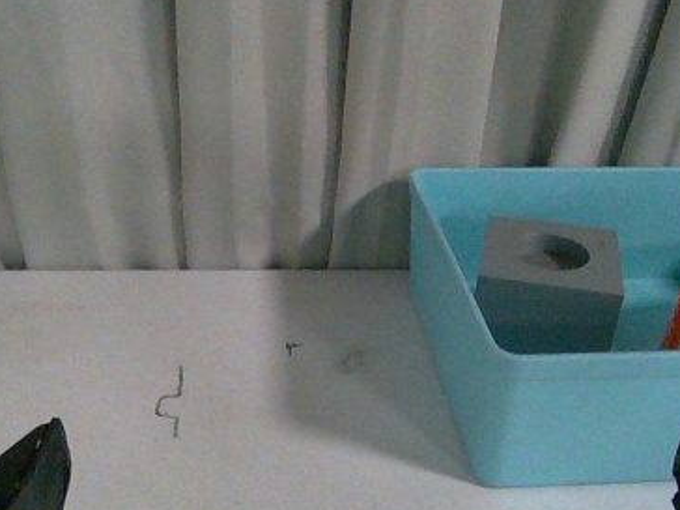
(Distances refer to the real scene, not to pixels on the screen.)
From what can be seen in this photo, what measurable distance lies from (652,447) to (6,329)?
442 mm

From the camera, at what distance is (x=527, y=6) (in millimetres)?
544

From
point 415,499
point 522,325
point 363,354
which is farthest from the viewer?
point 363,354

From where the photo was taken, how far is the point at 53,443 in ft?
0.303

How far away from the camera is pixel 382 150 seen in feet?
1.873

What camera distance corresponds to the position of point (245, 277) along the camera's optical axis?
62.0cm

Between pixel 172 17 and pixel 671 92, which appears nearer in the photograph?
pixel 172 17

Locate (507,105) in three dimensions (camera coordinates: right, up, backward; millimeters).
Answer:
(127, 114, -583)

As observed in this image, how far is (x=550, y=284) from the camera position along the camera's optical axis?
0.476m

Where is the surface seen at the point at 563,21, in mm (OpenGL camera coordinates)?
(161, 169, -555)

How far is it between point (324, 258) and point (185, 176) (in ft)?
0.452

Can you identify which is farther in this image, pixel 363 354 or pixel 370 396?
pixel 363 354

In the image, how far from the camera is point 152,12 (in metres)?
0.509

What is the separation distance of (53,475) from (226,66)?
18.05 inches

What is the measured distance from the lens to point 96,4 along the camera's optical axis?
1.619 ft

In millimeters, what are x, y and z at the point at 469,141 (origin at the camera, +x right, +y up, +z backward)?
(99, 87, -581)

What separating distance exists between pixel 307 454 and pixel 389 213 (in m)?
0.227

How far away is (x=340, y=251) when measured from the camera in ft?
2.062

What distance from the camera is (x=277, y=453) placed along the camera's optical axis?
17.81 inches

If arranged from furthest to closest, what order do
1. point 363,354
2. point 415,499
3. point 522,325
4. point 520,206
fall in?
point 520,206
point 363,354
point 522,325
point 415,499

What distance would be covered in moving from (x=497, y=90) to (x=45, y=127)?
0.337m

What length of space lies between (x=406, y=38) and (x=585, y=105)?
0.505 ft

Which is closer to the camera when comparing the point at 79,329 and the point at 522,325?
the point at 522,325
